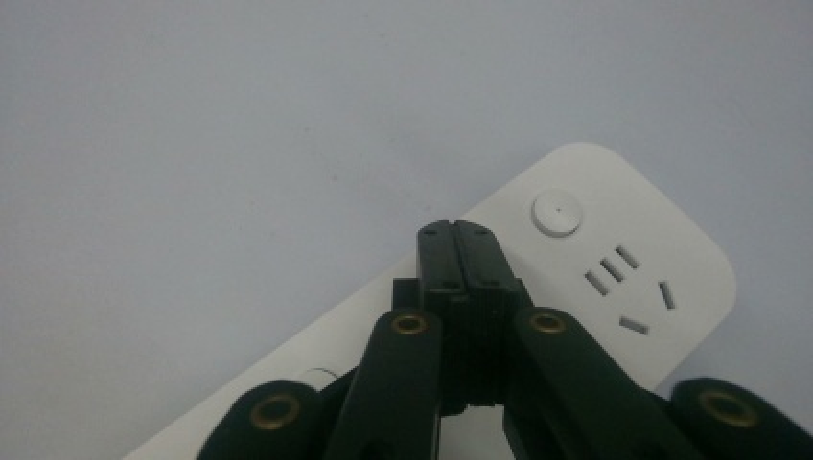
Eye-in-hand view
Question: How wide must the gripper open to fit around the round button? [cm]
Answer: ~1.4 cm

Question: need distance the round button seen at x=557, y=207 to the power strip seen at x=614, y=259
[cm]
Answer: ~2.1 cm

